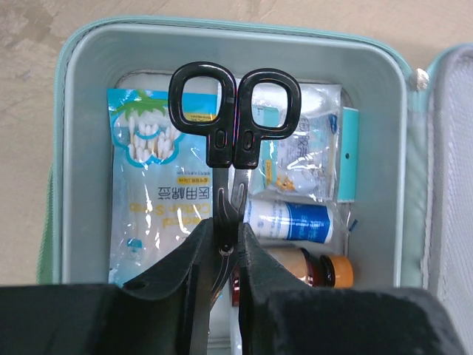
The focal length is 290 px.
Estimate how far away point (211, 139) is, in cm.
13.4
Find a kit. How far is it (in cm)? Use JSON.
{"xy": [392, 186], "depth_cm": 19.9}
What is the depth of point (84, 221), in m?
0.188
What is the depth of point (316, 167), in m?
0.229
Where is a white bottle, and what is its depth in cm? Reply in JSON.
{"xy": [273, 220], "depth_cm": 22.8}
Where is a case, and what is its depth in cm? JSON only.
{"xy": [411, 240], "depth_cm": 19.0}
